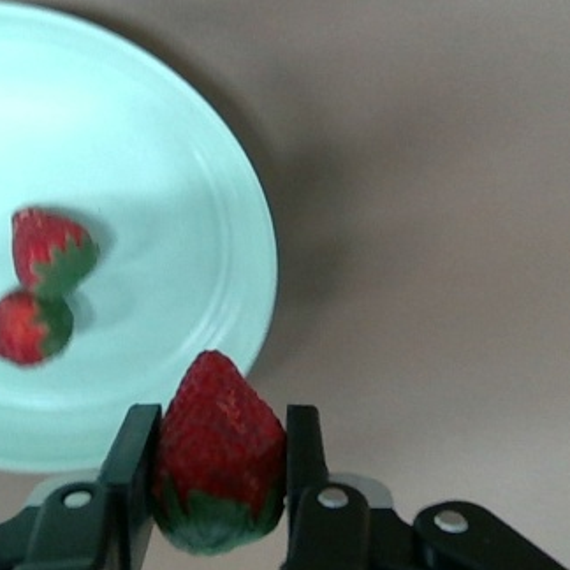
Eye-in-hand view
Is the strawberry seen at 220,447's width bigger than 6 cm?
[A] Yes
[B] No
B
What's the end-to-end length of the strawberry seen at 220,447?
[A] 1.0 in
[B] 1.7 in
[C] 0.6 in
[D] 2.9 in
B
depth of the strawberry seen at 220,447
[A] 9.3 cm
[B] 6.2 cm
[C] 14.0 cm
C
